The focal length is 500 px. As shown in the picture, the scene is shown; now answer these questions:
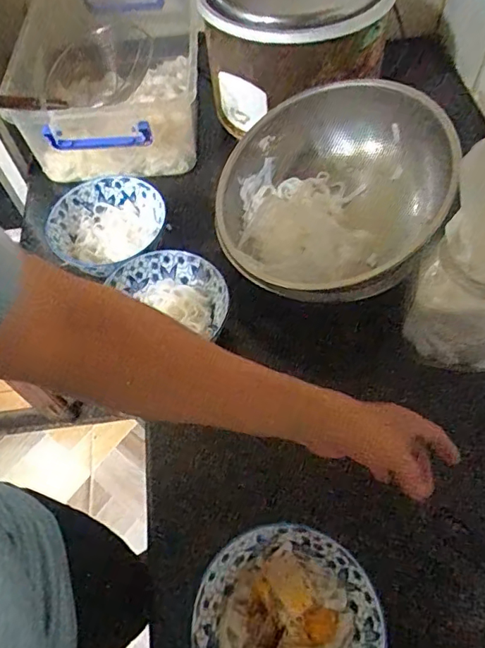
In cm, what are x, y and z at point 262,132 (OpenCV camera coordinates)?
(3.0, -28.4, 74.2)

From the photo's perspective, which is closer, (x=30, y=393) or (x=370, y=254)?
(x=370, y=254)

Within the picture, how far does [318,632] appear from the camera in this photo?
45.8cm

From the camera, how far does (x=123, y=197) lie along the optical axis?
2.519 ft

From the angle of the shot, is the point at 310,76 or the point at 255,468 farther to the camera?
the point at 310,76

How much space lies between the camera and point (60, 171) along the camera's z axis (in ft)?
2.832

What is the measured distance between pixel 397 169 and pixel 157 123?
0.421 m

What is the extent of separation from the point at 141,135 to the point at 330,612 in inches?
26.60

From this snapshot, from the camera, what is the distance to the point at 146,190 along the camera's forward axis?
0.749m

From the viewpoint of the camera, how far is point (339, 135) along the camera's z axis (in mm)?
706

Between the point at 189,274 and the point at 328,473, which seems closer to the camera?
the point at 328,473

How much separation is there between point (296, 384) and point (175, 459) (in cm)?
26.0

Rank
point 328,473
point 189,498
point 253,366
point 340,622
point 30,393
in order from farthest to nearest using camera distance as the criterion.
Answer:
1. point 30,393
2. point 189,498
3. point 328,473
4. point 340,622
5. point 253,366

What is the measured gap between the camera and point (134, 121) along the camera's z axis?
758 millimetres

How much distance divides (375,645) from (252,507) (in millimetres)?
200

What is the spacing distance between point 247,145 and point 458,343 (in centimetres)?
40.0

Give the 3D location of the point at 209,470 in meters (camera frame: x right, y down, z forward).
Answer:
(-0.040, 0.176, 0.603)

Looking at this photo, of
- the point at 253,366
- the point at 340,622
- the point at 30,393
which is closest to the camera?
the point at 253,366

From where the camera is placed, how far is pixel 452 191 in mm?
517

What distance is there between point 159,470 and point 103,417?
75.6cm

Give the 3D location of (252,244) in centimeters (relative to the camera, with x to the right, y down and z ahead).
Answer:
(1.3, -11.0, 69.1)

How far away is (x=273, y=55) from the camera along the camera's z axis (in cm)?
74.3

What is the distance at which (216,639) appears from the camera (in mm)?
472
